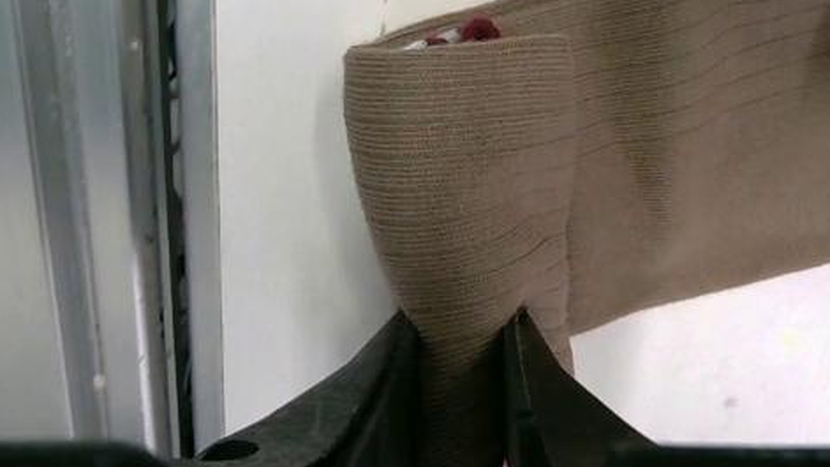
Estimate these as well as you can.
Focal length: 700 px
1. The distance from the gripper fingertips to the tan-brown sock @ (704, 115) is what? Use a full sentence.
Measured from the fingertips, the tan-brown sock @ (704, 115) is 0.068 meters away.
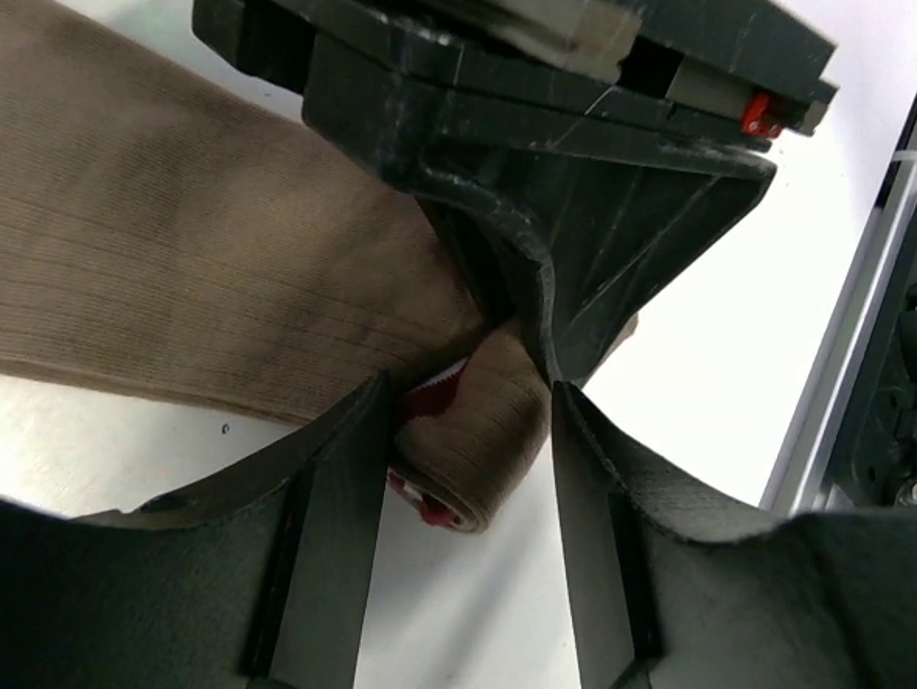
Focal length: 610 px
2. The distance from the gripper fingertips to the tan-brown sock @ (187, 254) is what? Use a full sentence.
Measured from the fingertips, the tan-brown sock @ (187, 254) is 0.078 meters away.
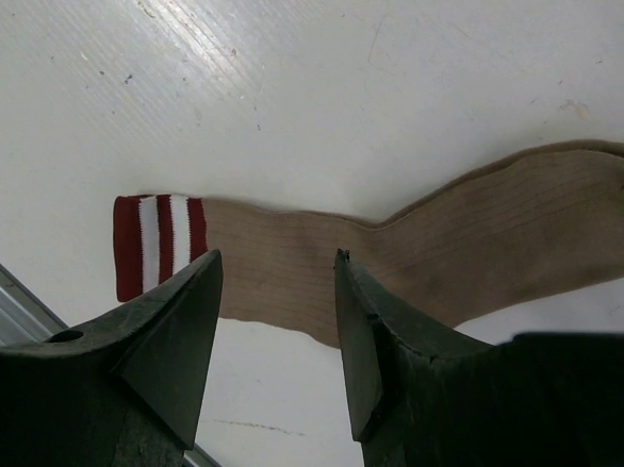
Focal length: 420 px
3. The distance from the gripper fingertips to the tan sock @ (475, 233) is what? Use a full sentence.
Measured from the fingertips, the tan sock @ (475, 233) is 0.119 meters away.
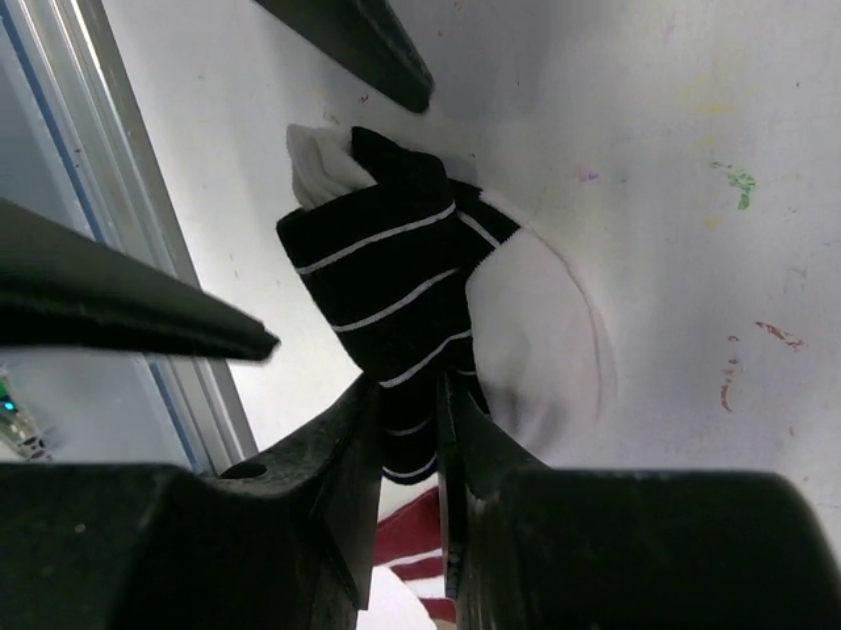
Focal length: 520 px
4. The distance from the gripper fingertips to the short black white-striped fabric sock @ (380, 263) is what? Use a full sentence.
Measured from the fingertips, the short black white-striped fabric sock @ (380, 263) is 0.045 meters away.
